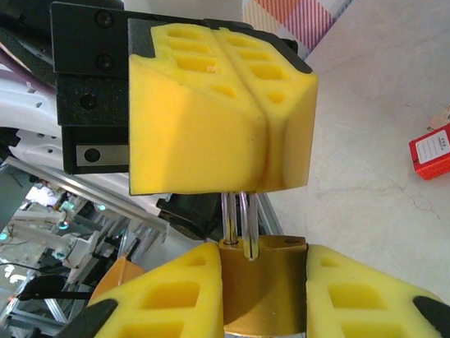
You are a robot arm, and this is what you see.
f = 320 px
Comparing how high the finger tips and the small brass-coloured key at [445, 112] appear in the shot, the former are lower.
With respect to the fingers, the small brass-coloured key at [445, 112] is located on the right.
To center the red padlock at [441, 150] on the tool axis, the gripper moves 16.5 centimetres right and 6.4 centimetres down.
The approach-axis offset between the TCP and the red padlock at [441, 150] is 19.4 centimetres.
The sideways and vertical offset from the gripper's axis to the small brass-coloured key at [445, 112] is 19.4 centimetres right and 4.9 centimetres down.
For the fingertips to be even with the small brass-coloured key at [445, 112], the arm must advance 25.0 centimetres.
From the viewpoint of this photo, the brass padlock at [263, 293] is 8.3 centimetres away.
